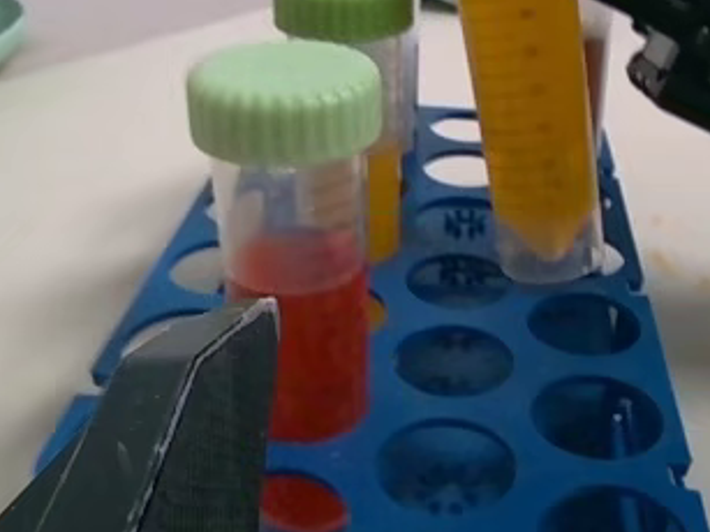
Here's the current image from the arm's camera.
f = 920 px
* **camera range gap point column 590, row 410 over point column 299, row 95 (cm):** 4.7
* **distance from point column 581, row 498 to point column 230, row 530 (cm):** 10.3
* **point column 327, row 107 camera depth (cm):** 15.3
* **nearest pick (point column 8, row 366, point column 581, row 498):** point column 581, row 498
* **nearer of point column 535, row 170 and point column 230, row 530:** point column 230, row 530
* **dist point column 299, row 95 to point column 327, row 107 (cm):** 0.5
